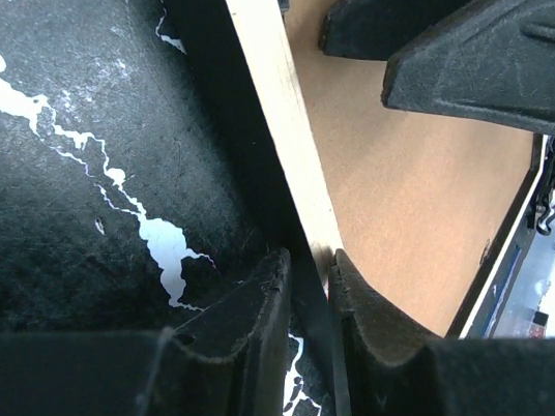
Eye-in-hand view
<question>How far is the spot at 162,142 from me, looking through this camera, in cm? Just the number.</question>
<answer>11.0</answer>
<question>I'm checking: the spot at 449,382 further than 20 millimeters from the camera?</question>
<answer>Yes.</answer>
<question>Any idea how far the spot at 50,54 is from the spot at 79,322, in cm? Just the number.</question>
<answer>5.8</answer>
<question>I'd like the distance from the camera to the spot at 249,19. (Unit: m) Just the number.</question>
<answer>0.096</answer>
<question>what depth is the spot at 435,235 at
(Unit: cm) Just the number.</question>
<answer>25.6</answer>
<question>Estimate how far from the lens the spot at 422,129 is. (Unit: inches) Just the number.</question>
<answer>8.2</answer>
